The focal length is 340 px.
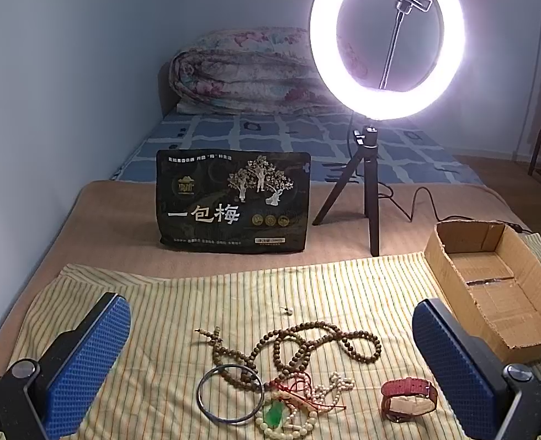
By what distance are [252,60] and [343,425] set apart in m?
1.15

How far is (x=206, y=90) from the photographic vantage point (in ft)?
3.81

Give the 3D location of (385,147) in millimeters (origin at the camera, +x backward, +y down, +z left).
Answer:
(-1013, -227, -362)

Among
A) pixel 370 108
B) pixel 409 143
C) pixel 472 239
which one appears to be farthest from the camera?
pixel 409 143

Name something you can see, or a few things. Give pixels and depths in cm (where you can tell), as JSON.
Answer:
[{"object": "empty cardboard box", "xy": [499, 289], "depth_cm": 44.5}, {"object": "red-strap watch", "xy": [409, 399]}, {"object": "brown bead necklace", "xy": [311, 347]}, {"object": "tripod", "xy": [371, 175], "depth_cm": 51.6}, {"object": "black printed bag", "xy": [232, 209], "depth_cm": 52.1}, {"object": "green pendant", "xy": [275, 415], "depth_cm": 30.5}]

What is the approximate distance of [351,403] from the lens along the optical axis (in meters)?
0.32

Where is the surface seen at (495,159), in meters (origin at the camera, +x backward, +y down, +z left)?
(-1.874, -0.381, -1.493)

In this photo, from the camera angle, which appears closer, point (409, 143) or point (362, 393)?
point (362, 393)

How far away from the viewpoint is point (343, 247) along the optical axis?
0.56m

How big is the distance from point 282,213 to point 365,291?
16.8 cm

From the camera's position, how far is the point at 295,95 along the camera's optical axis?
3.984ft

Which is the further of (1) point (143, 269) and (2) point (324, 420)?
(1) point (143, 269)

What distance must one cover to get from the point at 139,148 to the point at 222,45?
1.596 ft

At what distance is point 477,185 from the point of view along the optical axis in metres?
0.77

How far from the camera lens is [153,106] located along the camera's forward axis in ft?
3.56

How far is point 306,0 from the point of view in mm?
1372

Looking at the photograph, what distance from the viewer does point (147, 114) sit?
40.84 inches

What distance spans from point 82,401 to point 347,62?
0.45 m
